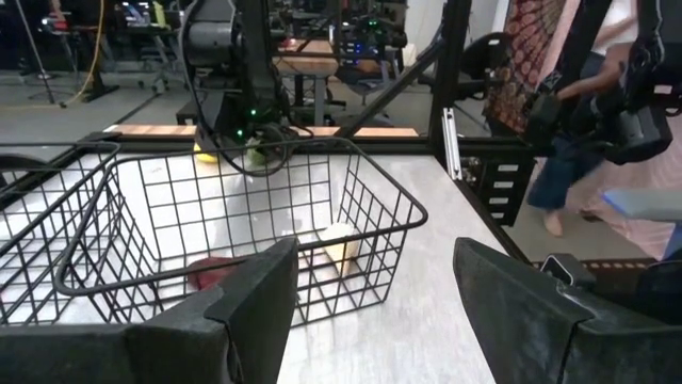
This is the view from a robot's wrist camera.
Input: Estimate, in the real 3D scene, the distance from the spot at pixel column 537, row 275 to the spot at pixel column 134, row 76. No need to be exact.
Output: 4722 millimeters
Input: Not the pixel distance, the real one: how far is the spot at pixel column 441, row 314 from the spot at pixel column 32, row 29? No need to be exact.
Output: 4672 millimeters
Input: How far does the spot at pixel column 257, row 339 lie from the point of view of this shot? No need to be exact.
Output: 71 millimeters
Input: Determine whether the spot at pixel column 537, row 275 or the spot at pixel column 147, row 42 is closer to the camera.
Output: the spot at pixel column 537, row 275
Input: How far apart are the spot at pixel column 512, row 139 and the spot at pixel column 257, row 339 in real space, point to point? No need to be exact.
Output: 831 millimeters
Input: Give me the depth of the spot at pixel column 134, row 76. No need to be exact.
Output: 3888 millimeters
Input: What's the range from the camera to the spot at pixel column 512, row 139? No need to be exact.
Output: 782 millimeters
Input: I want to know how far the spot at pixel column 441, row 314 is from the camera. No need to be exact.
Output: 373 millimeters
